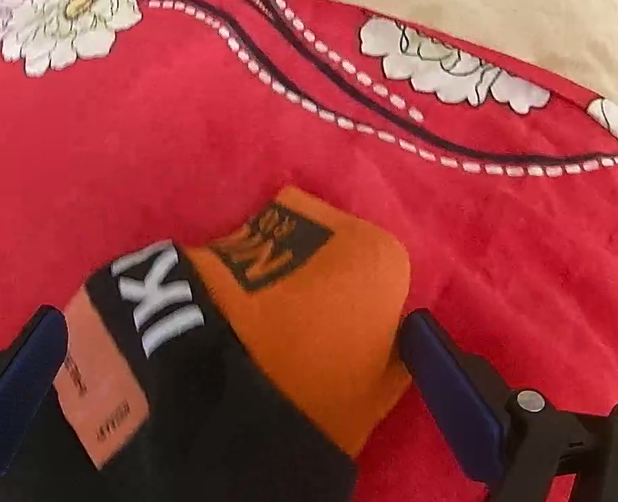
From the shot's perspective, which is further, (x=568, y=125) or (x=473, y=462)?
(x=568, y=125)

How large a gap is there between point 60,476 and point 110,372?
52 millimetres

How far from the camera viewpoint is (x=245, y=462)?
0.311 ft

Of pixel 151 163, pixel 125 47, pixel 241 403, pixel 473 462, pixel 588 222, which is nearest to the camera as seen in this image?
pixel 473 462

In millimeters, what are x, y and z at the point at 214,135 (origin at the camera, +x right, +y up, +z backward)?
(-37, 46, -158)

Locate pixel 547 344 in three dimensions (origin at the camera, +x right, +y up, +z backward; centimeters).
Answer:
(7.8, -3.2, -11.5)

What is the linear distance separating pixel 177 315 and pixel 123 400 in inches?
1.34

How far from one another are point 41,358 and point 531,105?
0.191 m

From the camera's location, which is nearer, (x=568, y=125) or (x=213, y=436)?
(x=213, y=436)

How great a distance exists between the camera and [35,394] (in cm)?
8.3

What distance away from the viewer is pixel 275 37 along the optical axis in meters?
0.170

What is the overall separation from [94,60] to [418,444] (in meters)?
0.227

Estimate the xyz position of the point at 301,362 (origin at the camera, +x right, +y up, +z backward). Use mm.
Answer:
(-1, -29, -104)

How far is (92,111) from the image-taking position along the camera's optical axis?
16.9 cm

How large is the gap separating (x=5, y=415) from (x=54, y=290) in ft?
0.281

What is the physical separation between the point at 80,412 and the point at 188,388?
49 mm

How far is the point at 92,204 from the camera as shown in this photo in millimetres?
152

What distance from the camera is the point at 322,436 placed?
9.3 centimetres

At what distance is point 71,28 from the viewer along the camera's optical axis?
0.636ft

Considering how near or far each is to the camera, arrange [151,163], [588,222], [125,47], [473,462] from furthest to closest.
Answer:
[125,47] > [151,163] > [588,222] > [473,462]

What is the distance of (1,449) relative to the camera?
0.062 meters

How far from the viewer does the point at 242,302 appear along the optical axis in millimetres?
112
